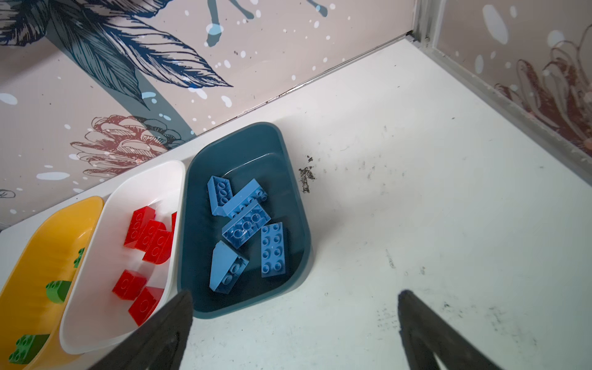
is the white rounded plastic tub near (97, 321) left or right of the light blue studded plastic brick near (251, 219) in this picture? left
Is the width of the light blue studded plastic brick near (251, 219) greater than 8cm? no
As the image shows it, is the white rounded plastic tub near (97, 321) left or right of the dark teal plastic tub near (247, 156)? left
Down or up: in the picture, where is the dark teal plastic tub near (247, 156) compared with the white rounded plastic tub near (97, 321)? up
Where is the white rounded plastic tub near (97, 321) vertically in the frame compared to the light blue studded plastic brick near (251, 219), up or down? down
